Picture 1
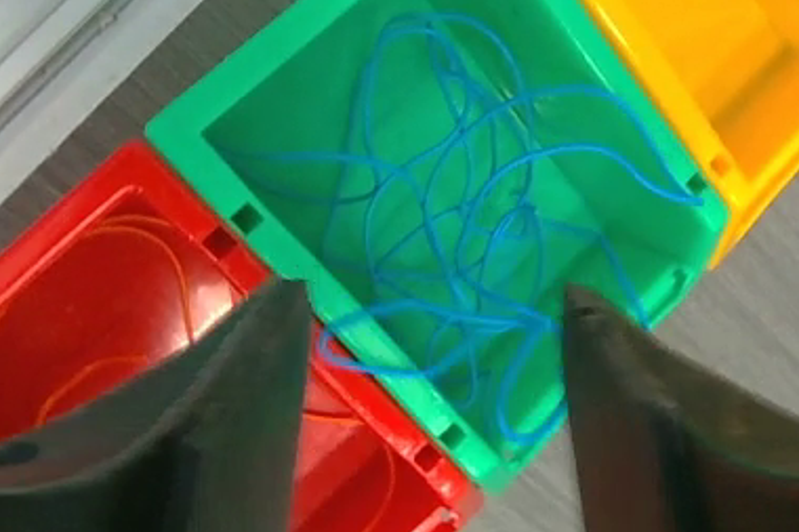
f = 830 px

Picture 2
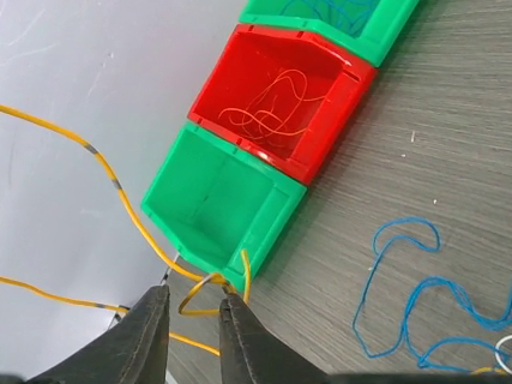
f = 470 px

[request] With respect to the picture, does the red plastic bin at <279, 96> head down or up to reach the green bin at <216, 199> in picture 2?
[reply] down
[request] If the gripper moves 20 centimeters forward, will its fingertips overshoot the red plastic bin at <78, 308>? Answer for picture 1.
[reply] yes
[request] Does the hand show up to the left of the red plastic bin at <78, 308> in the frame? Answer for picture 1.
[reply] no
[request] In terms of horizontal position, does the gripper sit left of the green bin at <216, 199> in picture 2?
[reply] yes
